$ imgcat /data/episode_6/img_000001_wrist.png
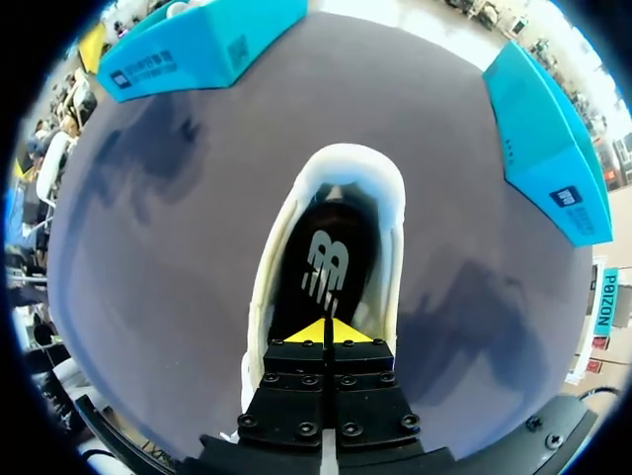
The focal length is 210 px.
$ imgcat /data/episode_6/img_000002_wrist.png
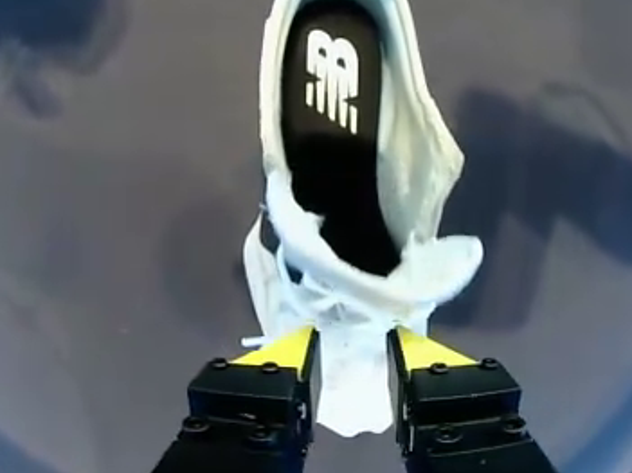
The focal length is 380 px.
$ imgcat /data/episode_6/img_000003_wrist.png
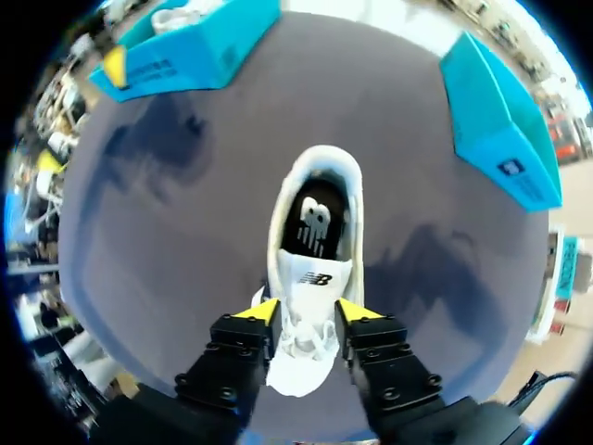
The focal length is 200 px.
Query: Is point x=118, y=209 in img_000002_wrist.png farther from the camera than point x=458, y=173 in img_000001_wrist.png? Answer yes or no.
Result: Yes.
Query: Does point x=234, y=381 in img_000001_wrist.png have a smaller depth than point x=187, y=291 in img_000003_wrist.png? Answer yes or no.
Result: Yes.
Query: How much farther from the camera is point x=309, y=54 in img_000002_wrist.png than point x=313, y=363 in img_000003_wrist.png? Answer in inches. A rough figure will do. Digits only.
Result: 1
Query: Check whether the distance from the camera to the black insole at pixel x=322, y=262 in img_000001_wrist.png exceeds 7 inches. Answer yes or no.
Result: No.
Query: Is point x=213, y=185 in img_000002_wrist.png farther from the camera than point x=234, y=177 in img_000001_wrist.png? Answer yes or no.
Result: Yes.
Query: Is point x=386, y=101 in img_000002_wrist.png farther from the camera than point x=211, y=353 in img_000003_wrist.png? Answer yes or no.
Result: Yes.
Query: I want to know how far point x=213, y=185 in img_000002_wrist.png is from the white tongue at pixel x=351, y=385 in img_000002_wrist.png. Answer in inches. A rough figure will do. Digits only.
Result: 6
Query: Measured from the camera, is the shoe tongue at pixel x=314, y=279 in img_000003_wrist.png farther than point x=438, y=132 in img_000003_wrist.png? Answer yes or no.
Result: No.
